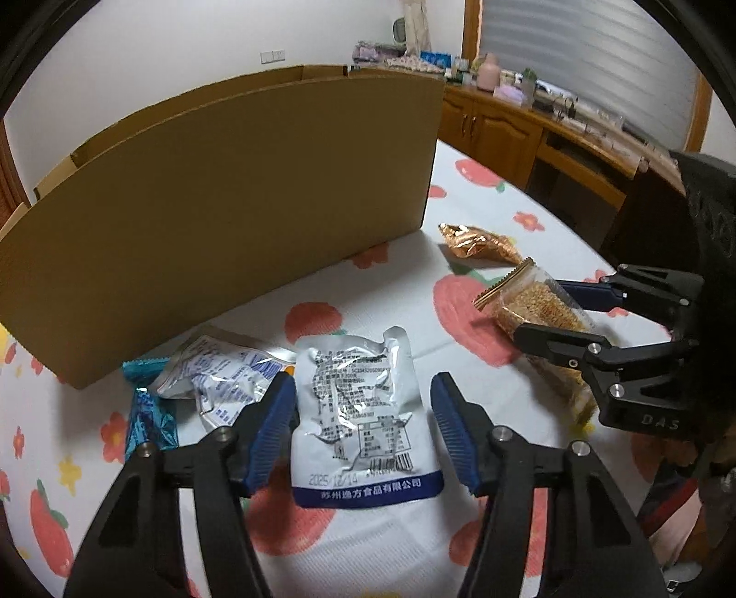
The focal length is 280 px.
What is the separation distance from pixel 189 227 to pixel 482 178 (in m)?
0.31

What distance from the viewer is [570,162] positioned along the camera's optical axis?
2.677ft

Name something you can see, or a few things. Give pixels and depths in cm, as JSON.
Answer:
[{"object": "silver pouch", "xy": [363, 414], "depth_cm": 11.5}, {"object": "large brown cardboard box", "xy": [230, 207], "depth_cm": 11.8}, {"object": "crumpled white-and-blue pouch", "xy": [221, 372], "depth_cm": 12.3}, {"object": "white cloth", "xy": [391, 285], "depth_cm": 18.4}, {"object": "blue wrapper", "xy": [147, 414], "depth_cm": 10.7}]

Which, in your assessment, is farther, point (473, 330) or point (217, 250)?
point (473, 330)

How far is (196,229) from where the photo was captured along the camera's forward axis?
11.4cm

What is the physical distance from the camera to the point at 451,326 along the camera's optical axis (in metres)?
0.17

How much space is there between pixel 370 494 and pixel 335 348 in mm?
71

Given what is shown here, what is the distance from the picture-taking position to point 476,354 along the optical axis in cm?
15.2

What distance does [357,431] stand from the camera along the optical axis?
111 mm

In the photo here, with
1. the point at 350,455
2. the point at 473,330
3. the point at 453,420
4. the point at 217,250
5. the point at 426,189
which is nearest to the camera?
the point at 453,420

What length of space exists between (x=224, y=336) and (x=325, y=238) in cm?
8.7

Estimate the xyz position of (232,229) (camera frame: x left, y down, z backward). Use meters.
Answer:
(0.067, -0.038, -0.128)

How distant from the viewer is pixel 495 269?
0.20 m

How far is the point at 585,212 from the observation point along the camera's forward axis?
3.789 ft

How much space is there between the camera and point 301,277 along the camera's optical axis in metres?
0.18

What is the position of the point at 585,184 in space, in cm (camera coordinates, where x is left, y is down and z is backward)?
(-88.8, -49.1, -80.4)

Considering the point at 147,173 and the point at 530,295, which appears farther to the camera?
the point at 530,295

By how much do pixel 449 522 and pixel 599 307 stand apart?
152mm
